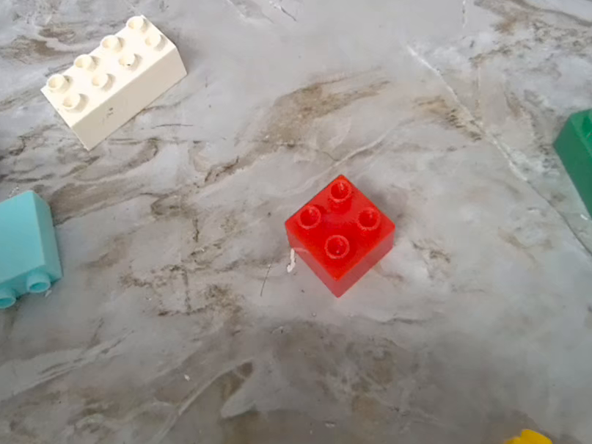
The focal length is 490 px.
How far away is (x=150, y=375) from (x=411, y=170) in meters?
0.138

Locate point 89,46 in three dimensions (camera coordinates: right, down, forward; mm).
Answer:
(-118, -93, 281)

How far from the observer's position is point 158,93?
25.6cm

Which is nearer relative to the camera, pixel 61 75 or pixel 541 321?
pixel 541 321

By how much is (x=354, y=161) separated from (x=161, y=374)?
12.1 centimetres

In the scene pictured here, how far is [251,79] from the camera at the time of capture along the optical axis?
0.258 m

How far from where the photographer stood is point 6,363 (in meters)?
0.204

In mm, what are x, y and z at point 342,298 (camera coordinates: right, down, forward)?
(18, 29, 202)

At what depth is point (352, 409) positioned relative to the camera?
7.18 inches

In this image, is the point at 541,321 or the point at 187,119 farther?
the point at 187,119

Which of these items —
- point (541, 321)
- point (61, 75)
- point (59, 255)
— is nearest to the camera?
point (541, 321)

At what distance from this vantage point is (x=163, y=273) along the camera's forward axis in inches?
8.46

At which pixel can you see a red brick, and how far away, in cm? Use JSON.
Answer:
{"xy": [338, 235], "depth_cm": 19.3}

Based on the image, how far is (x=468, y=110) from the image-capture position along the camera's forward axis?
234 millimetres

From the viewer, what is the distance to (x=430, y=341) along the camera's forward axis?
0.191m

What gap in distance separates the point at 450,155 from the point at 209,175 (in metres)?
0.111

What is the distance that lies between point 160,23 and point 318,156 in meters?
0.127

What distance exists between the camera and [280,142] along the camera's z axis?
238 mm

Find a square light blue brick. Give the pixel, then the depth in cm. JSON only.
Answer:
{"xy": [15, 242], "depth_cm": 21.2}
